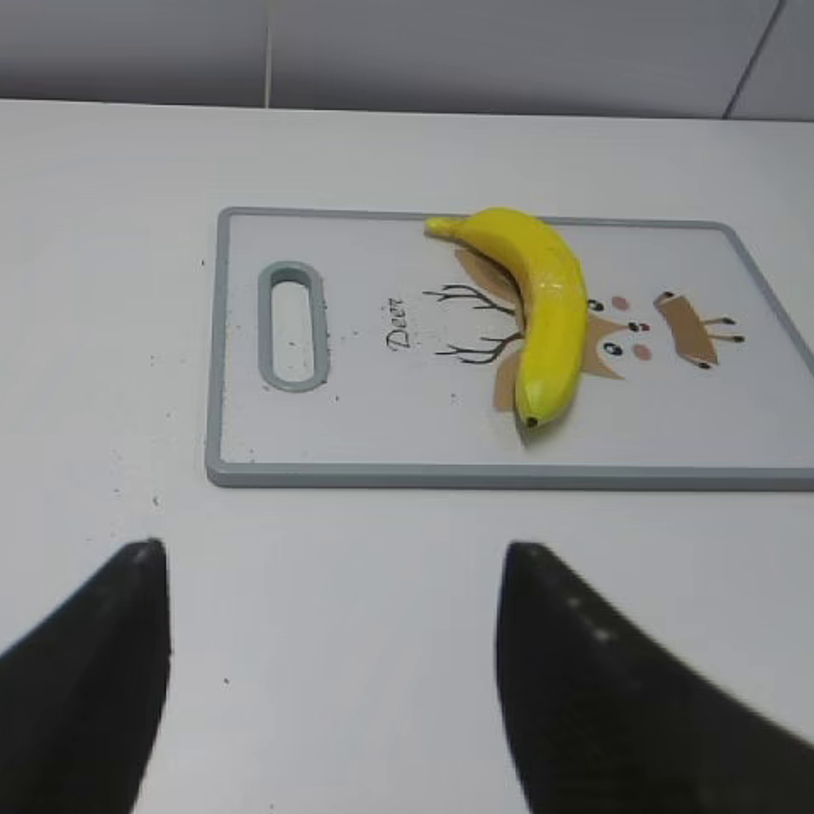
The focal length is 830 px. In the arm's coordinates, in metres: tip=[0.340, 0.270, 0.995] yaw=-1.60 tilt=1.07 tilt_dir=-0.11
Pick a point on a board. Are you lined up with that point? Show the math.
Board: pixel (350, 423)
Going straight down, the gripper lands: below the image
Error right in the image ≈ 0.049 m
Error up in the image ≈ 0.221 m
Image right, in the arm's axes = (cos(yaw), sin(yaw)) = (cos(-1.60), sin(-1.60)) = (-0.029, -1.000)
Image up, in the arm's axes = (-sin(yaw), cos(yaw)) = (1.000, -0.029)
Move = error right · image right + error up · image up = 0.049 · (-0.029, -1.000) + 0.221 · (1.000, -0.029) = (0.220, -0.055) m
Target = tip + move = (0.340, 0.270) + (0.220, -0.055) = (0.560, 0.215) m
Distance to move = √(0.220² + (-0.055)²) = 0.227 m
Lined up (within 0.02 m)? 0.227 ≥ 0.02, so no
